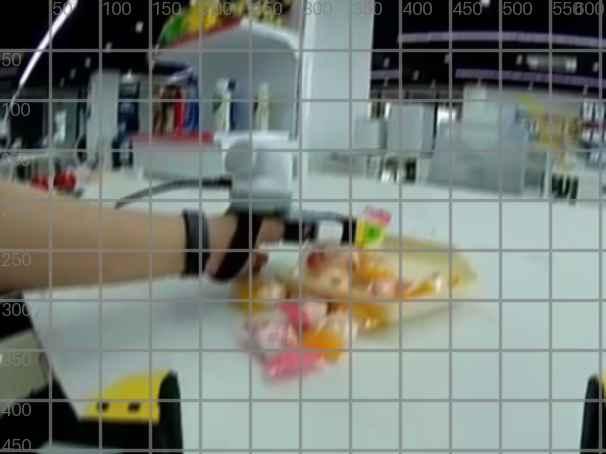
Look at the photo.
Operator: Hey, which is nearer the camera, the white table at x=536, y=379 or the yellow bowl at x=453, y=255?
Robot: white table
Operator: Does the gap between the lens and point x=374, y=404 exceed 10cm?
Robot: yes
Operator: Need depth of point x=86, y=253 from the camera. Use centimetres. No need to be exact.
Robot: 26
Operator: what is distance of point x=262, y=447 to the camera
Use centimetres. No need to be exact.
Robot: 19
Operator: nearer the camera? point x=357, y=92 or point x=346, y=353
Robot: point x=346, y=353
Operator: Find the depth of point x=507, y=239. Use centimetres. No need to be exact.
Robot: 58
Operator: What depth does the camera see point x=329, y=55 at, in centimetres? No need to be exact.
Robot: 308
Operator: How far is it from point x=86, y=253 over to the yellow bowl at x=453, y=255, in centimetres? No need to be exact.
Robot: 41
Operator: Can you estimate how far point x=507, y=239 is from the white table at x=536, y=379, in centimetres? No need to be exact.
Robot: 41
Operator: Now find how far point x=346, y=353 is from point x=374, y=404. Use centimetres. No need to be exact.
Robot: 7
